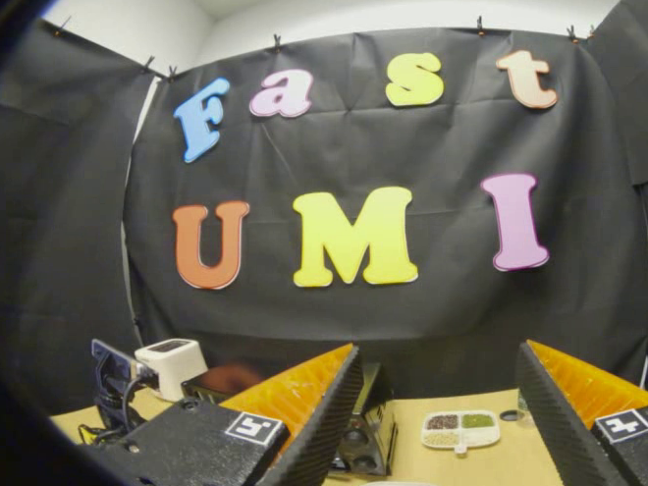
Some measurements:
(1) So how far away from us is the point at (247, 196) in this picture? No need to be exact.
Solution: 106 cm
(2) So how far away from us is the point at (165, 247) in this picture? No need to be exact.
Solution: 115 cm
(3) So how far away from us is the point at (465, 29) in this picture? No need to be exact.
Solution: 91 cm
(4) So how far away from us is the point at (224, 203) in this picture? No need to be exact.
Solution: 108 cm
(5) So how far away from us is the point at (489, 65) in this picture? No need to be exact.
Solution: 87 cm
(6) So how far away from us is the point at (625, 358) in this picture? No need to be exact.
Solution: 57 cm
